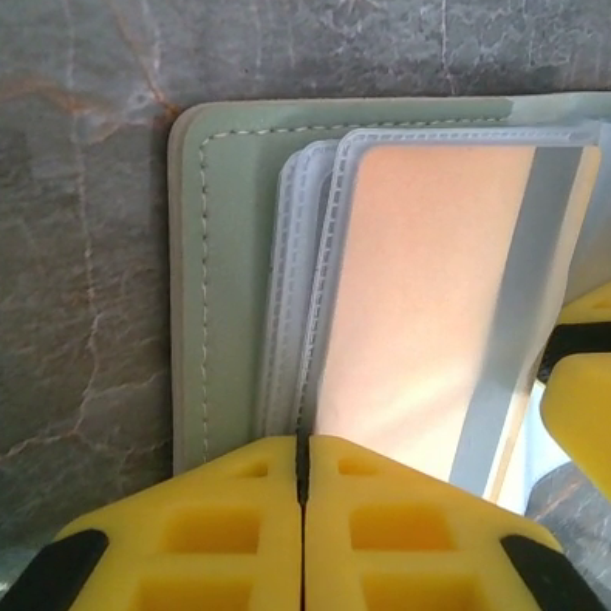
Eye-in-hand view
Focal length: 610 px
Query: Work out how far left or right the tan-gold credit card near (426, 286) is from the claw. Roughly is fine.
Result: 2 centimetres to the right
